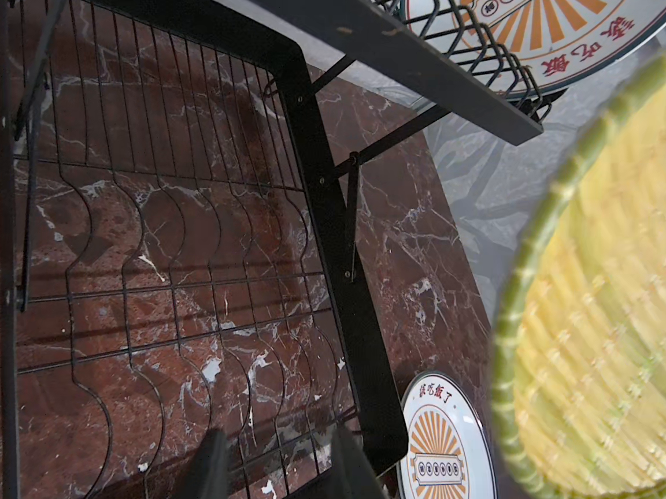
Compared to the black dish rack at x=340, y=220, which way vertically is the yellow striped plate at x=633, y=306 in the image, down or up?

down

The gripper should line up with the black dish rack at x=340, y=220; which way should it move sideways?

right

From the camera's point of view, does the black dish rack at x=340, y=220 need to move closer or farther to get to the yellow striped plate at x=633, y=306?

closer

